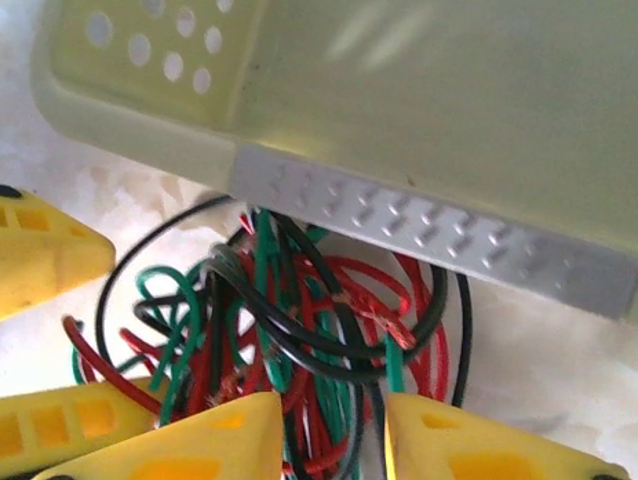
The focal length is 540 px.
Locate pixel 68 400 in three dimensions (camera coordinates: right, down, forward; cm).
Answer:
(-6.4, 4.1, 14.1)

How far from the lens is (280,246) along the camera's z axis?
0.16 m

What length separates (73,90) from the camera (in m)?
0.13

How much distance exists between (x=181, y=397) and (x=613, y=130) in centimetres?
15.1

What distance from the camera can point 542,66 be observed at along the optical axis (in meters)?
0.17

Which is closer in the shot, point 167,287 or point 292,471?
point 292,471

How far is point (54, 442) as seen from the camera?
13.3 centimetres

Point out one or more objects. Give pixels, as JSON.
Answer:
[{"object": "cables", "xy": [303, 320]}]

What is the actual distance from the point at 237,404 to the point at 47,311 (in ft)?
0.62

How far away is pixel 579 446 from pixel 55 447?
147mm

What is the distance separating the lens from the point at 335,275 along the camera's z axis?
0.568 ft

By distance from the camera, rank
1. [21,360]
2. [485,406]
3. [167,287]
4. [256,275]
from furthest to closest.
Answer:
[21,360], [167,287], [485,406], [256,275]

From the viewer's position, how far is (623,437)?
6.36 inches

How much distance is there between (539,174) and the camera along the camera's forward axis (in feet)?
0.56

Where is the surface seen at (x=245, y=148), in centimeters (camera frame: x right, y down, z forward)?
(-1.5, -1.9, 11.4)

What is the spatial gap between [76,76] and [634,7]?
16.3cm

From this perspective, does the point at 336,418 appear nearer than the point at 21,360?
Yes

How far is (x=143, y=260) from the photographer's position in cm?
22.2
